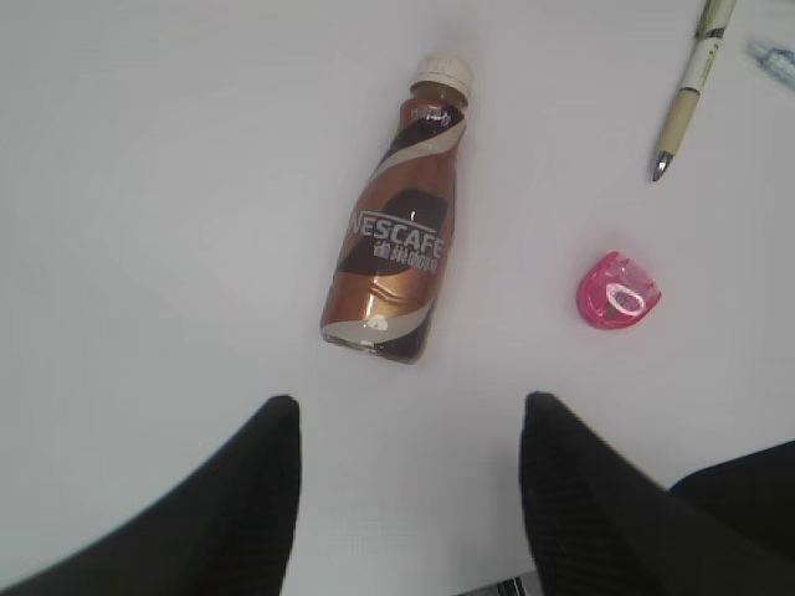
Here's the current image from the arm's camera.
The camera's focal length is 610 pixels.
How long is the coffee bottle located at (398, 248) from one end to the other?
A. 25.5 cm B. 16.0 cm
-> B.
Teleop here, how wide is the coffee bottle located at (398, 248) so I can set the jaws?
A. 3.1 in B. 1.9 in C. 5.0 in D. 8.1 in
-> B.
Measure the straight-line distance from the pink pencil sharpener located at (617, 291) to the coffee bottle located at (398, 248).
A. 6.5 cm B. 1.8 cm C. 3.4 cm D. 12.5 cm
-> D.
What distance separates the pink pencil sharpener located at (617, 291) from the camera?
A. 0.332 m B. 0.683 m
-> A.
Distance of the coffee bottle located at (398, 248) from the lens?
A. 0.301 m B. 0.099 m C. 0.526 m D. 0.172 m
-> A.
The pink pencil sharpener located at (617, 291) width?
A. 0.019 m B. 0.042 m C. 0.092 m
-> B.
